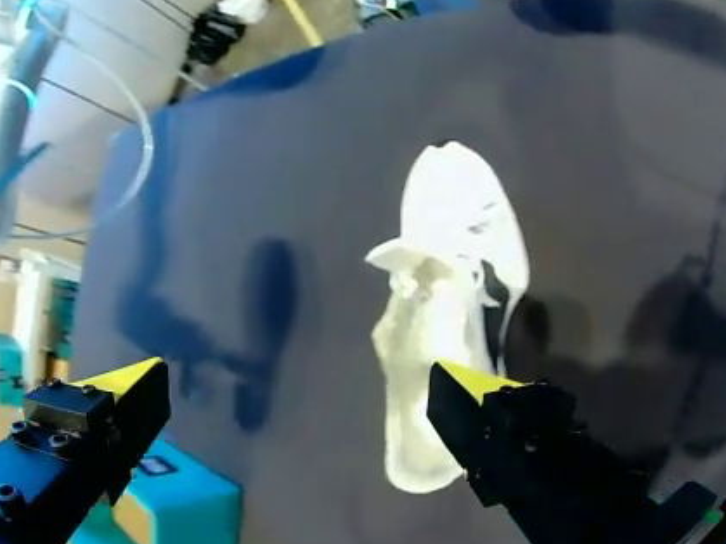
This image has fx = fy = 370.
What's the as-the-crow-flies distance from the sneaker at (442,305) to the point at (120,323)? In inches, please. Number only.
25.0
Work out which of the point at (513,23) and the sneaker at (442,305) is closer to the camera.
sneaker at (442,305)
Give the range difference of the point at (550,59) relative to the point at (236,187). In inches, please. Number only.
-7.1
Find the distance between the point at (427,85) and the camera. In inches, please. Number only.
15.2
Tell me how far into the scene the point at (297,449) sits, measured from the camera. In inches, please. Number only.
15.2
